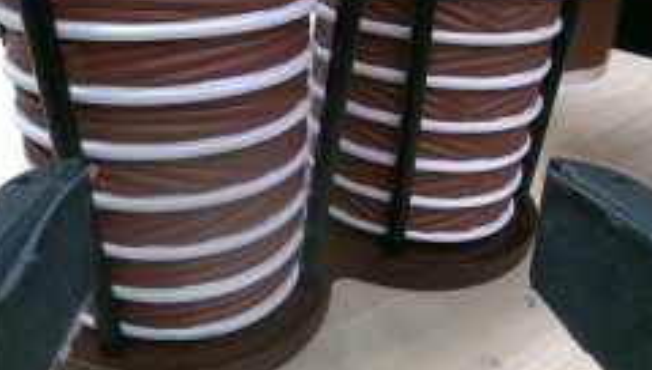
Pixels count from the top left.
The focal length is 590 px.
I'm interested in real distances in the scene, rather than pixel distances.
Query: distance between the point at 503,346 and the point at 343,82?
Result: 10 cm
Query: At what distance from the camera does the point at 343,82 appear?
Result: 16 cm
Query: Which one is farther, camera-wise: the point at 134,42 or the point at 503,346?
Result: the point at 503,346
Query: The point at 254,34 is how far from the camera?
Result: 14 cm
Query: Depth estimate for the point at 292,72, please.
Result: 15 cm
Query: Range to the point at 311,352?
Result: 19 cm
